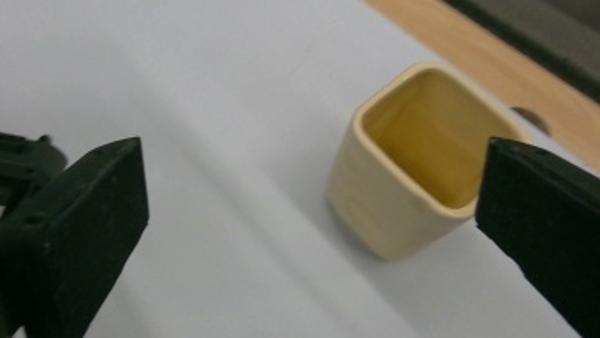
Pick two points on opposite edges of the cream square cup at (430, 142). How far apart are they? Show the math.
Actual size ≈ 12.4 cm
Opposite edges: (359, 236), (474, 84)
Size in the image = √((474 - 359)² + (236 - 84)²) = 191 px
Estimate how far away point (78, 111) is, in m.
0.329
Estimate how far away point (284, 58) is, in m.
0.371
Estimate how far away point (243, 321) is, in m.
0.253
